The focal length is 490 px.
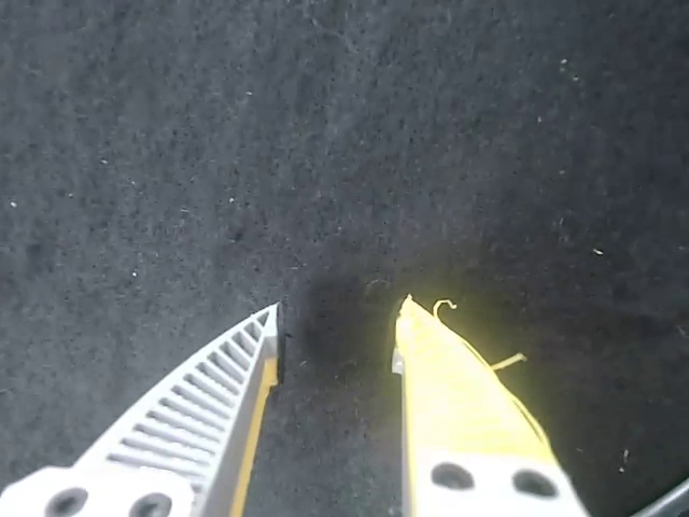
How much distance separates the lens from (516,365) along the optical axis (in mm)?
126

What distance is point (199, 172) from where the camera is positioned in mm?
130

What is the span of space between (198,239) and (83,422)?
64 mm

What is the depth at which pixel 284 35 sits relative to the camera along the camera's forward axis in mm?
124

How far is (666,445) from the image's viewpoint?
0.408ft

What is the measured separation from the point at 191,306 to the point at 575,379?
102mm

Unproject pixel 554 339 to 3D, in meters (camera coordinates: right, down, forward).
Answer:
(0.057, 0.022, 0.125)

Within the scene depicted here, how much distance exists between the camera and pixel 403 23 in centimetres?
12.0

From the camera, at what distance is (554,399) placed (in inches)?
4.96

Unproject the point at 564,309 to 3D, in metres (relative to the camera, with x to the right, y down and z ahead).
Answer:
(0.059, 0.015, 0.124)

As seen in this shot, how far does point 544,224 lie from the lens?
0.122 m

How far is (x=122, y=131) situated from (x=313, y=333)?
0.074m

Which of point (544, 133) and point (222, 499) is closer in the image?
point (222, 499)

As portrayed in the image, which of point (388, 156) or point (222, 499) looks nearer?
point (222, 499)

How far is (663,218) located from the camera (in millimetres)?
119

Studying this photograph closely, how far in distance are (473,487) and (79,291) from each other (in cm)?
11.4
